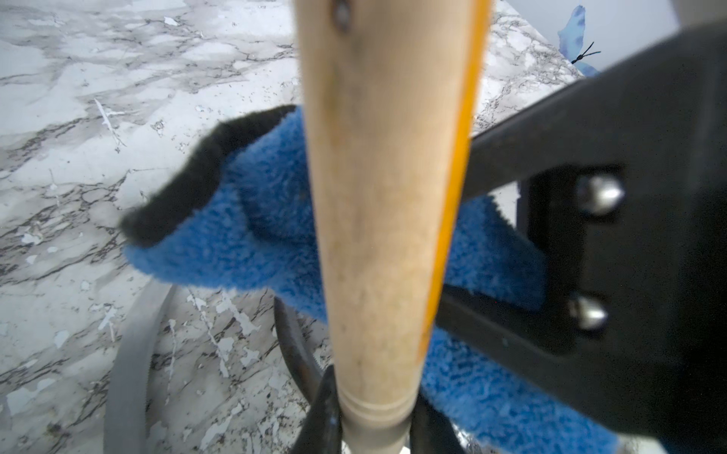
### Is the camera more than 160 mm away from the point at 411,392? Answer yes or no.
no

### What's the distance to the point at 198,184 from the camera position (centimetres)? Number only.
5.8

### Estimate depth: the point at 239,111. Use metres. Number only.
0.211

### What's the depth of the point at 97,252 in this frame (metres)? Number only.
0.147

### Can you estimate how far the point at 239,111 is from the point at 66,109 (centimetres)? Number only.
10.8

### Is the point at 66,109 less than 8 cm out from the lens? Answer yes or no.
no

